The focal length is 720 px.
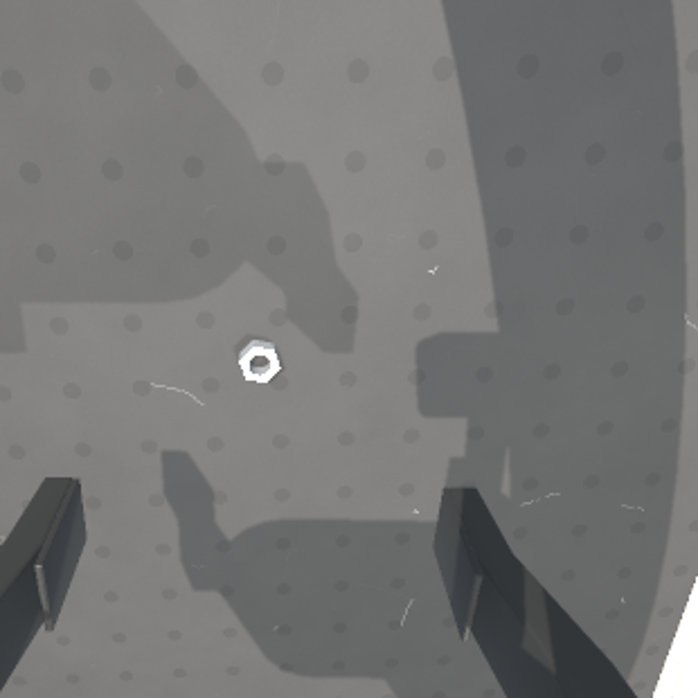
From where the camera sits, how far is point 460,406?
283 mm

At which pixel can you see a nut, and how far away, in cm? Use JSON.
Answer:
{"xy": [253, 370], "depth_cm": 26.1}

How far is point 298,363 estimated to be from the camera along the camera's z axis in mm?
267

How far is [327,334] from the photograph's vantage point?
0.264 m

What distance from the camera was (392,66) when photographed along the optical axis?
0.232 meters

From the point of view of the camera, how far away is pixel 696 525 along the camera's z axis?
1.061ft

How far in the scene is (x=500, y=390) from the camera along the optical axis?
283 mm

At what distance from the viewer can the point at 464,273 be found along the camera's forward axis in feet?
0.858

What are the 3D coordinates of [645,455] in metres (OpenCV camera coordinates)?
(0.119, 0.045, 0.304)

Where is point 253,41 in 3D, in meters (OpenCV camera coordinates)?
(-0.029, -0.088, 0.223)

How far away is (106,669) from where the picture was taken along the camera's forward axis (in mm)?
317
